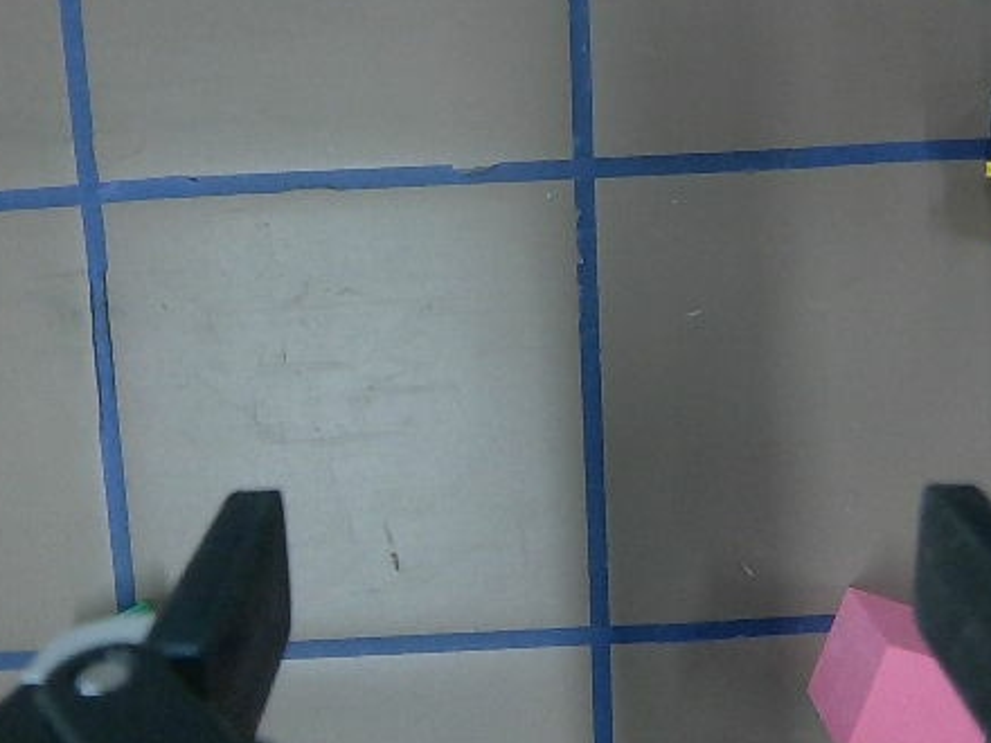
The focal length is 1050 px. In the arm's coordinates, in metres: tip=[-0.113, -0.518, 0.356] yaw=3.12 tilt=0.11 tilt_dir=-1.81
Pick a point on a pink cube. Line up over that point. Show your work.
Pink cube: pixel (895, 714)
Where the gripper would land: (548, 265)
Gap right in the picture ~ 0.153 m
Gap up in the picture ~ -0.198 m
Picture right, in the arm's axes = (cos(yaw), sin(yaw)) = (cos(3.12), sin(3.12)) = (-1.000, 0.022)
Picture up, in the arm's axes = (-sin(yaw), cos(yaw)) = (-0.022, -1.000)
Move = gap right * picture right + gap up * picture up = 0.153 * (-1.000, 0.022) + (-0.198) * (-0.022, -1.000) = (-0.149, 0.201) m
New position = tip + move = (-0.113, -0.518) + (-0.149, 0.201) = (-0.262, -0.317) m
Distance to move = sqrt((-0.149)**2 + 0.201**2) = 0.250 m
Already lined up (within 0.02 m)? 0.250 >= 0.02, so no
